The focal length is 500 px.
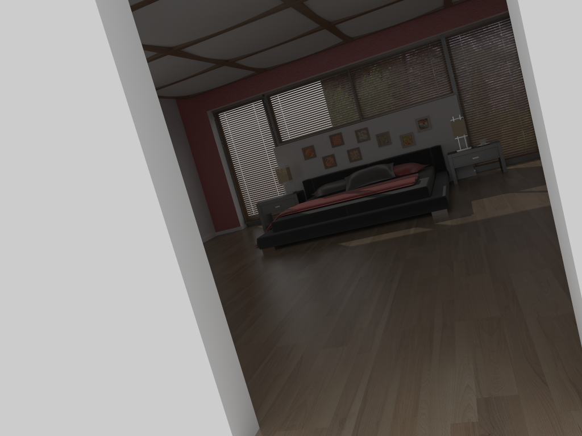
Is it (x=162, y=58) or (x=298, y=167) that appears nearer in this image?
(x=162, y=58)

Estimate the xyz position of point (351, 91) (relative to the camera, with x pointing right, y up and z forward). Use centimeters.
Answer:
(95, 199, 790)

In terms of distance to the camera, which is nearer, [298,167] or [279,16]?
[279,16]

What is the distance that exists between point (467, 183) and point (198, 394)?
5.82 metres

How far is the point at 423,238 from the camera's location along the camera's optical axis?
14.5 ft

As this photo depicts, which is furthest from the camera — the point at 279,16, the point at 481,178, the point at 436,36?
the point at 436,36

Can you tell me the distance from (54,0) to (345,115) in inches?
262

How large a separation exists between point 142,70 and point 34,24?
38 centimetres

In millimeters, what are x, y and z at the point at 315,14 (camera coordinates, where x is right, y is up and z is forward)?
(261, 2148, 5314)

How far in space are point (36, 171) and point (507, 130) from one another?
6960 mm

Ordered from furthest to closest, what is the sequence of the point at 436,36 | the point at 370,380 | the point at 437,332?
1. the point at 436,36
2. the point at 437,332
3. the point at 370,380

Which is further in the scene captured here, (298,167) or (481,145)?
(298,167)

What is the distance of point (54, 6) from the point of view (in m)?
1.69

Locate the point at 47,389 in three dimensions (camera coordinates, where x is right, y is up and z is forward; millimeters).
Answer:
(-994, -699, 2057)

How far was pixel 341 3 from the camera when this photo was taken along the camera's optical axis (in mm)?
5076

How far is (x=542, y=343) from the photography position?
2.06 meters

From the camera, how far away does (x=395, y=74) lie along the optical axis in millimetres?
7677

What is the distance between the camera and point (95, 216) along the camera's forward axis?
5.95 ft

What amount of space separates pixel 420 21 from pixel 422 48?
0.39m

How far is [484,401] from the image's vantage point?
178cm

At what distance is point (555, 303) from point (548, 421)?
0.96 metres

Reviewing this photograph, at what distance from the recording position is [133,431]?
196 centimetres

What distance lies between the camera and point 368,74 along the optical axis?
25.7ft
